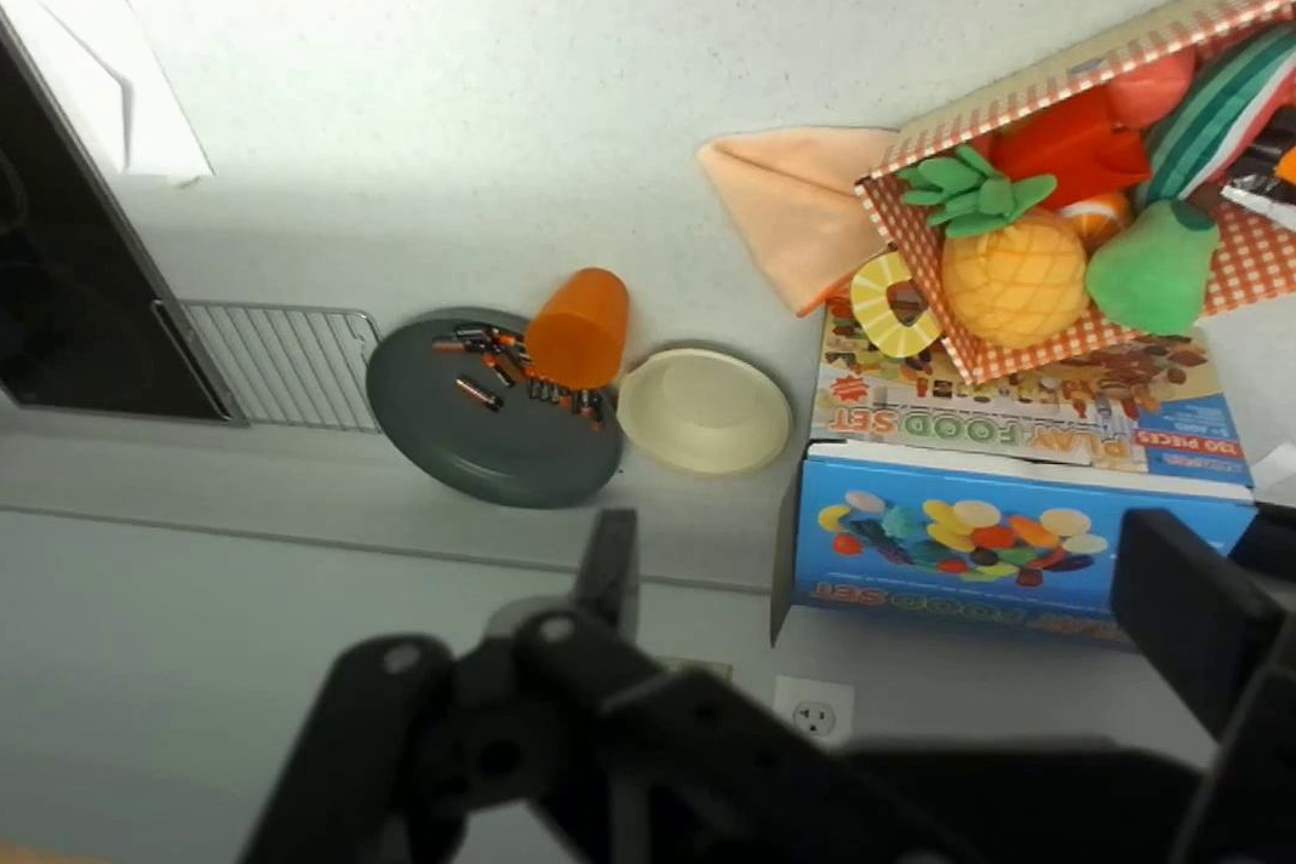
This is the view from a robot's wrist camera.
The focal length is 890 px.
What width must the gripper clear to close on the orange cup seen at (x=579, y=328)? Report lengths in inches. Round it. Best guess: 4 inches.
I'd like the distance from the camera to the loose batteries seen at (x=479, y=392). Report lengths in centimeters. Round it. Roughly 85 centimeters.
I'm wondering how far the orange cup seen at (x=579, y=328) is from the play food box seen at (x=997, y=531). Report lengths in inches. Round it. Best guess: 13 inches.
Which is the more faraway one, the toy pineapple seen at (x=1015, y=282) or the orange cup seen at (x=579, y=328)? That's the orange cup.
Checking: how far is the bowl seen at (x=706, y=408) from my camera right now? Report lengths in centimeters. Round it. That's 83 centimeters.
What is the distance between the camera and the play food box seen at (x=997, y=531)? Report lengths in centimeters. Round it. Close to 61 centimeters.
